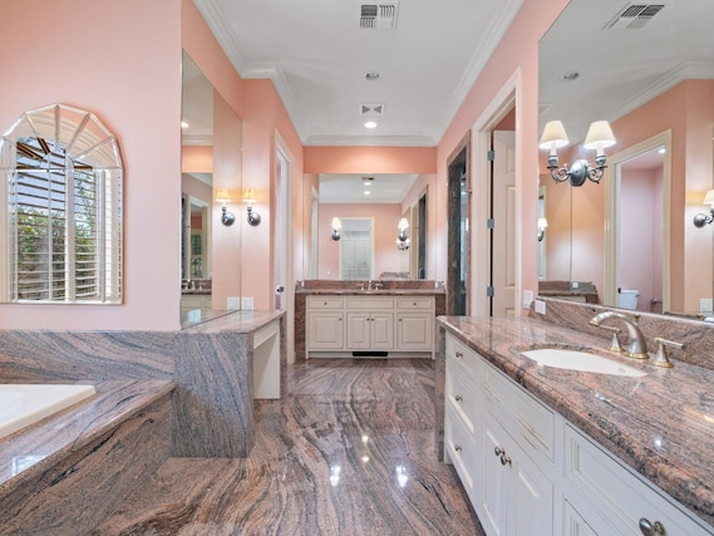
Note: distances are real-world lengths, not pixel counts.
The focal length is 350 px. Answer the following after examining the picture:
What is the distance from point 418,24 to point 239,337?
239cm

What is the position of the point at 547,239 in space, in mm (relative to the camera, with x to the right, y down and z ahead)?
(1060, -160, 1904)

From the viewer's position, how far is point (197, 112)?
2211 millimetres

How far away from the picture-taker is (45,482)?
47.5 inches

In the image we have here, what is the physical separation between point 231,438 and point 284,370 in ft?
3.19

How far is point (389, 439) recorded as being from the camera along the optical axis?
228 centimetres

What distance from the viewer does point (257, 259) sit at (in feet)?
9.75

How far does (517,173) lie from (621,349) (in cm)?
132

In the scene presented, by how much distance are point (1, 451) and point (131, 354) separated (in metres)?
0.77

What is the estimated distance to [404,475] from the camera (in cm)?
189

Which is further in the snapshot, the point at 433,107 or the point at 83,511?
the point at 433,107

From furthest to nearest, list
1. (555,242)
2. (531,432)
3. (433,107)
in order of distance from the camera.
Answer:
(433,107) > (555,242) > (531,432)

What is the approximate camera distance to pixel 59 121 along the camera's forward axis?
1976 millimetres

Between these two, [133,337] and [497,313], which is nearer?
[133,337]

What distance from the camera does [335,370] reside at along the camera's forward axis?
3.77m

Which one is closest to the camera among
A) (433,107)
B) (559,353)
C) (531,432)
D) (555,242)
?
(531,432)

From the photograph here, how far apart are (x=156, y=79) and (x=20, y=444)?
1.82 metres

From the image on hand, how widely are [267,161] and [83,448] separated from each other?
7.50 feet

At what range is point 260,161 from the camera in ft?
9.67

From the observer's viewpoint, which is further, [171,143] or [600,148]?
[171,143]

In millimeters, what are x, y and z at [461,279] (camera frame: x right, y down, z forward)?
(1201, 130, 3962)

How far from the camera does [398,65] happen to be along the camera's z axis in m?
2.89

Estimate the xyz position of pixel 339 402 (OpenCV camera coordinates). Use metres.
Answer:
(-0.14, 1.12, 2.90)
